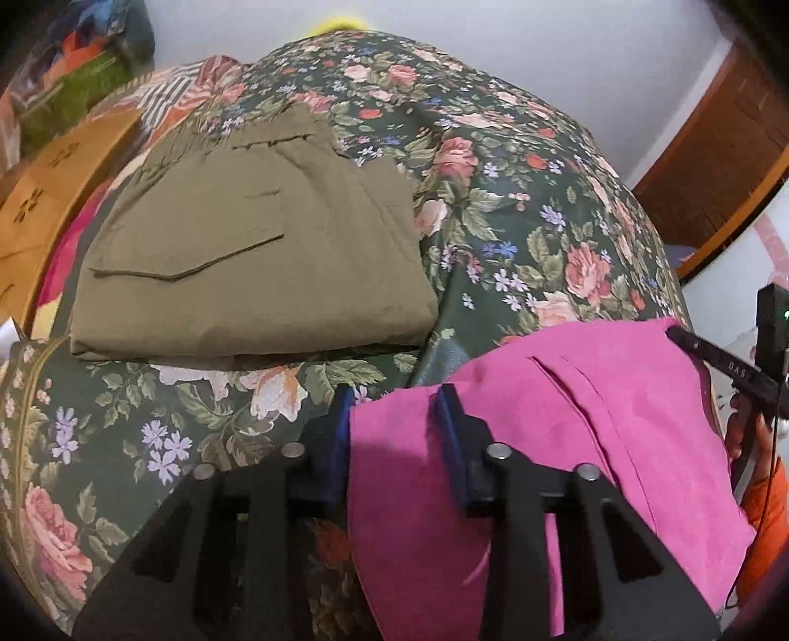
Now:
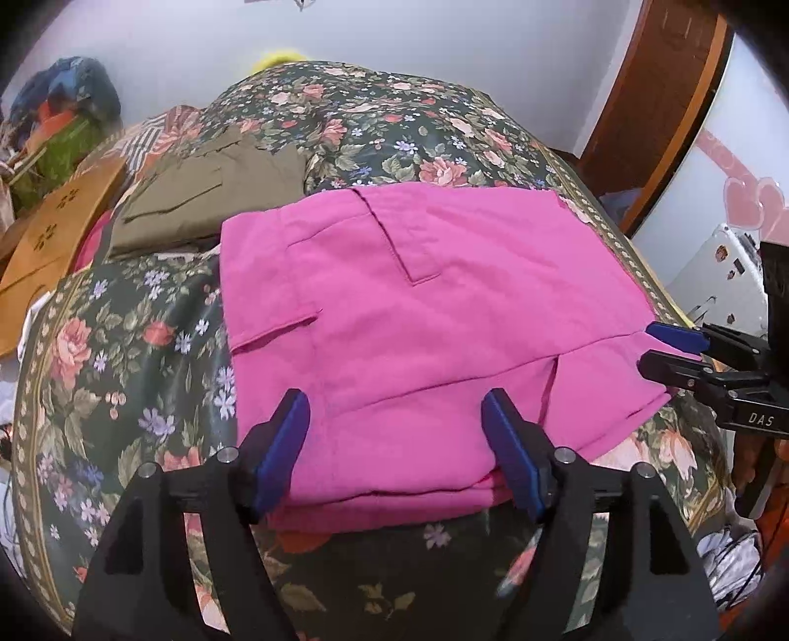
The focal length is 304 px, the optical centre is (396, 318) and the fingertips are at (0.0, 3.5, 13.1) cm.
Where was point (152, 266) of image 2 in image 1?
[151, 403]
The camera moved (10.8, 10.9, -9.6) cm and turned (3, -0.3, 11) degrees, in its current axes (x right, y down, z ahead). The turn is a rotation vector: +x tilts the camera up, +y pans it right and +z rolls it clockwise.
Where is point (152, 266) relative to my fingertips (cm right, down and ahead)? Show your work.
Same point in image 1: (151, 403)
Lens distortion: too large to triangulate
Depth ~ 19.4 cm
Right of the camera ~ -20.9 cm
Down from the camera ~ -4.4 cm
Offset = (right, down, depth) - fingertips = (-20.9, -4.4, 19.4) - (0.0, 3.5, 13.1) = (-20.9, -7.9, 6.3) cm
If I closed now, would that point be between the fingertips? no
